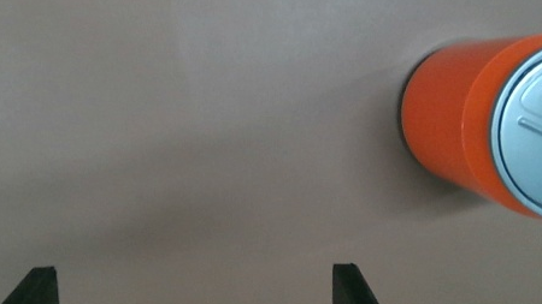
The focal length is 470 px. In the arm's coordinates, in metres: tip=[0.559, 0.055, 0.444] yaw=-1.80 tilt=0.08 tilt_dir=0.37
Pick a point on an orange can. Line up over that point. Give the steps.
Orange can: pixel (506, 115)
Spot straight below the gripper: (230, 130)
Error right in the picture ≈ 0.247 m
Error up in the picture ≈ 0.033 m
Picture right, in the arm's axes = (cos(yaw), sin(yaw)) = (cos(-1.80), sin(-1.80)) = (-0.227, -0.974)
Picture up, in the arm's axes = (-sin(yaw), cos(yaw)) = (0.974, -0.227)
Move = error right × picture right + error up × picture up = 0.247 × (-0.227, -0.974) + 0.033 × (0.974, -0.227) = (-0.024, -0.248) m
New position = tip + move = (0.559, 0.055) + (-0.024, -0.248) = (0.535, -0.193) m
Distance to move = √((-0.024)² + (-0.248)²) = 0.249 m
Already lined up (within 0.02 m)? 0.249 ≥ 0.02, so no
